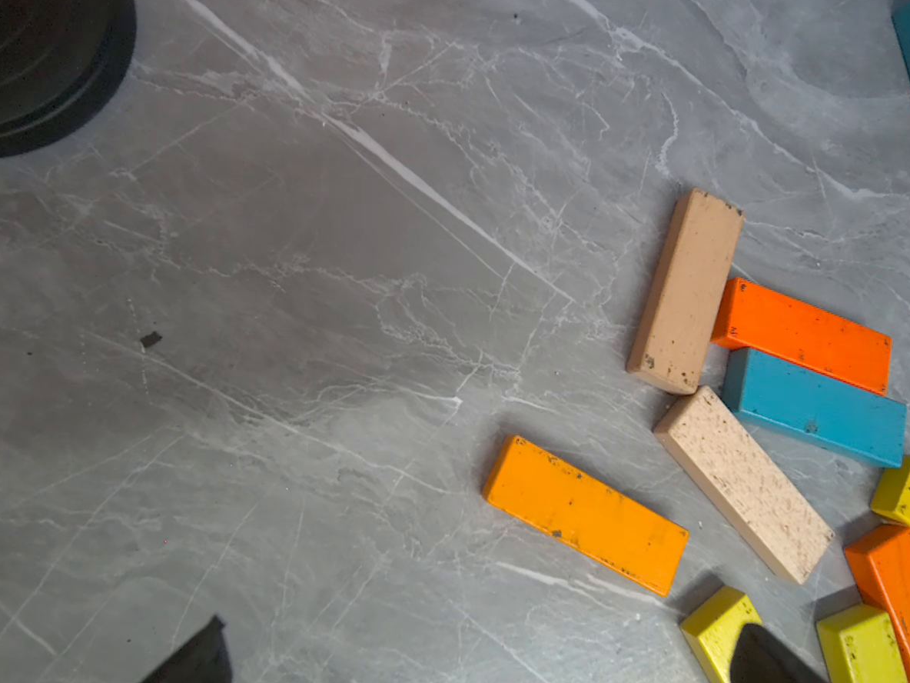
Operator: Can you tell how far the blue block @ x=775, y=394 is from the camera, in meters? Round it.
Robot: 0.24
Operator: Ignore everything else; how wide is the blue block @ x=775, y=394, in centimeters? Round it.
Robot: 3
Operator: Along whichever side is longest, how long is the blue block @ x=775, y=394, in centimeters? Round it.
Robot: 9
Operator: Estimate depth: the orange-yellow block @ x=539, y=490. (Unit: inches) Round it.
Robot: 8
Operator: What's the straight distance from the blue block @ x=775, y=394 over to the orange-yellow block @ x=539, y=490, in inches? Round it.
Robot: 5
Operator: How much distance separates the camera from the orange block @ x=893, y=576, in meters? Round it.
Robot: 0.24
